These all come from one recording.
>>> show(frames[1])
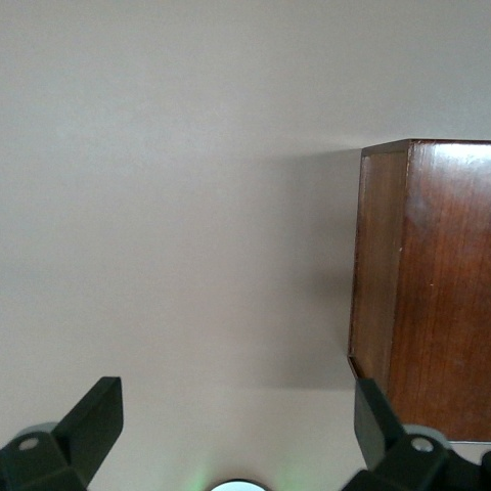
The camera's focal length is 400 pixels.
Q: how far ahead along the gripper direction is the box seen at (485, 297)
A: 26.3 centimetres.
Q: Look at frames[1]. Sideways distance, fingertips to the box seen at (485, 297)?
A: Right: 25.1 centimetres.
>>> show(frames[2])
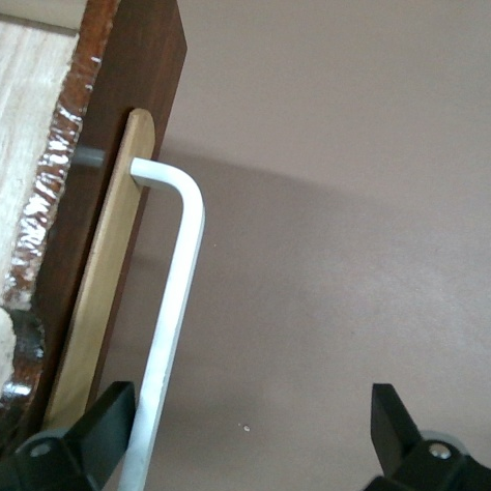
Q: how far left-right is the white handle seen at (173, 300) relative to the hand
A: Left: 2.6 centimetres.
